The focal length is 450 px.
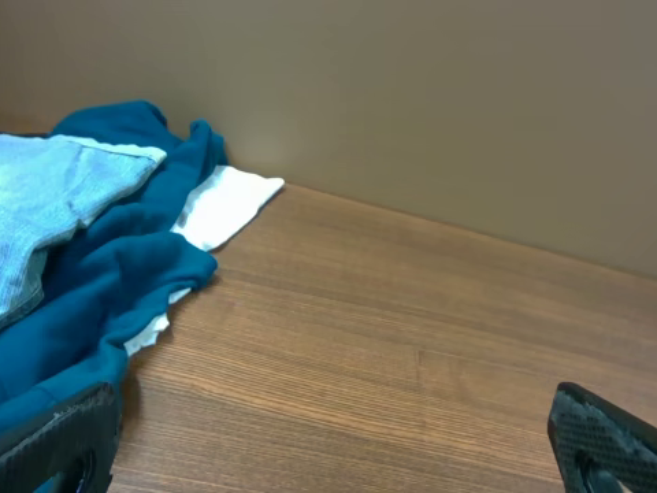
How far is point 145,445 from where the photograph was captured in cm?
25.5

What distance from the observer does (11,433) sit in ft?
0.232

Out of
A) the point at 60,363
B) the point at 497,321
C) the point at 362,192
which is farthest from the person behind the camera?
the point at 362,192

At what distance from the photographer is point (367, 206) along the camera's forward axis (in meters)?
0.615

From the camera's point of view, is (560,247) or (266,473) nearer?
(266,473)

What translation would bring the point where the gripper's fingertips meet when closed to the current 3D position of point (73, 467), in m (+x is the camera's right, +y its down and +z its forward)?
(-0.049, 0.007, -0.012)

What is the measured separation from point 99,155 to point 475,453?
0.421 meters

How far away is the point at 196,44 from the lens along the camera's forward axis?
0.538 metres

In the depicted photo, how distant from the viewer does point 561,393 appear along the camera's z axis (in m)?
0.090

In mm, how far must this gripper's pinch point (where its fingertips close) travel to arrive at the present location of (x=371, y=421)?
230

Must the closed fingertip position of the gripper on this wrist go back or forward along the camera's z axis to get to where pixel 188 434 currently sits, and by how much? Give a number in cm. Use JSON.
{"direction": "forward", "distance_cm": 17.2}

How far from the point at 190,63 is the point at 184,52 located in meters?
0.014

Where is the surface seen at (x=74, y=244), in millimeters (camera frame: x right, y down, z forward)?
(-172, -1, 304)

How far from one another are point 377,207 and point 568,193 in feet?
0.840

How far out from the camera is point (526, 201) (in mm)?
596

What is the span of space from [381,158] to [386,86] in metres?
0.091

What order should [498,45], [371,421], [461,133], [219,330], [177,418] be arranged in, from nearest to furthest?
1. [177,418]
2. [371,421]
3. [219,330]
4. [498,45]
5. [461,133]

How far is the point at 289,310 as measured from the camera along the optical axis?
387 millimetres

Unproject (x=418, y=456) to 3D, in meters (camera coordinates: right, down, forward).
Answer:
(0.059, 0.139, 0.290)

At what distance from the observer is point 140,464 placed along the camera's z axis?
0.803ft

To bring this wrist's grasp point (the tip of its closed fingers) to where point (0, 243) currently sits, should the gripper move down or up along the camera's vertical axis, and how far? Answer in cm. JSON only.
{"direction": "up", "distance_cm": 3.6}

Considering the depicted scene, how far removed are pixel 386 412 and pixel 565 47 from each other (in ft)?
1.475

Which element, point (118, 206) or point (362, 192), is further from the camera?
point (362, 192)

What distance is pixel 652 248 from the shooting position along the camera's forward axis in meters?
0.610

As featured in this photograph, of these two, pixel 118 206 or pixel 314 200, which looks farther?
pixel 314 200

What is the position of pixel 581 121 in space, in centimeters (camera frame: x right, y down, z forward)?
(30.9, -15.3, 53.2)

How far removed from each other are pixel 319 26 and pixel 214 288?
0.328 meters
